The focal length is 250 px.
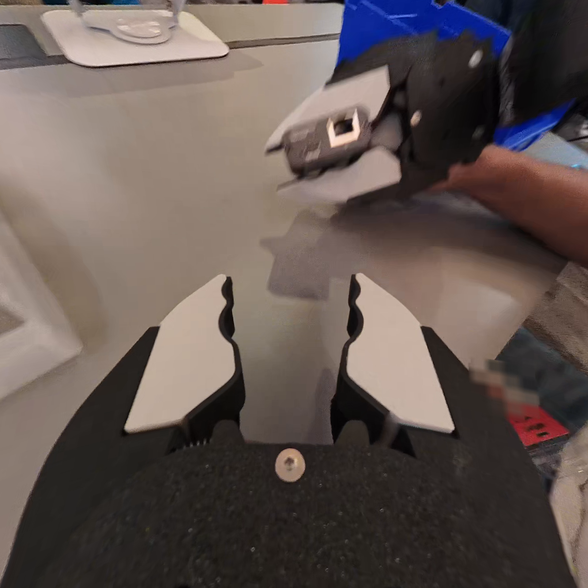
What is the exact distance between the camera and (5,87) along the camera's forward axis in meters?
0.276

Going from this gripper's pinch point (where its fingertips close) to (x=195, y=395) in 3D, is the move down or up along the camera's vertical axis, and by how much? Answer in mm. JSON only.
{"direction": "down", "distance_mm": 37}

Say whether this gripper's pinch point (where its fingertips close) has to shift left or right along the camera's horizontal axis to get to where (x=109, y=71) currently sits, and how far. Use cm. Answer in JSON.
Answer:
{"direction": "left", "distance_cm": 24.2}

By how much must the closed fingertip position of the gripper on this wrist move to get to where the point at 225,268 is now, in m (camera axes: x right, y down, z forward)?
(-0.059, -0.012, 0.073)

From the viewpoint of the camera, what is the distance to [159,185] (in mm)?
248

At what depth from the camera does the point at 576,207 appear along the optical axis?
243mm

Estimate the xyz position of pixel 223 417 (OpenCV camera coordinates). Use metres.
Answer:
(-0.020, 0.035, 0.071)

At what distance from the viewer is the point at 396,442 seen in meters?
0.063

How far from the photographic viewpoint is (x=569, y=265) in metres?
1.364

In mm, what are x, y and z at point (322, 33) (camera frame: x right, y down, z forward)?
(61, -549, 520)

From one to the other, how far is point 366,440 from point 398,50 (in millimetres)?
215

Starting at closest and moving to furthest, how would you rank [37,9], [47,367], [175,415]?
[175,415]
[47,367]
[37,9]

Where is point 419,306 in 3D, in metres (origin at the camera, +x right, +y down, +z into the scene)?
(0.117, 0.012, 0.230)

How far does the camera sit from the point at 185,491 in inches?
1.78

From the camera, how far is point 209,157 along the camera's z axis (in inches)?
11.03

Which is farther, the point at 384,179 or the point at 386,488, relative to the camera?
the point at 384,179

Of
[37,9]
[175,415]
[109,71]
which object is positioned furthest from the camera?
[37,9]

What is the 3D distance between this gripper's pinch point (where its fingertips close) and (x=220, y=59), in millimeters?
455

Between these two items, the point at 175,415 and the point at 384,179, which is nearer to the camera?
the point at 175,415

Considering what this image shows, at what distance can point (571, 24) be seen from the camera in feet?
0.275

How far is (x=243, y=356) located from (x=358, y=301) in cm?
11.2

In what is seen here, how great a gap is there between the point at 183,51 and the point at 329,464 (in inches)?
21.43

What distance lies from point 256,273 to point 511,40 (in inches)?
7.98

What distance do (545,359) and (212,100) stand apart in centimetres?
55.5

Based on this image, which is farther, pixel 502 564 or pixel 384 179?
pixel 384 179

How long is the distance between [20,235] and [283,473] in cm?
27.6

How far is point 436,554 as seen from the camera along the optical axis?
0.039 metres
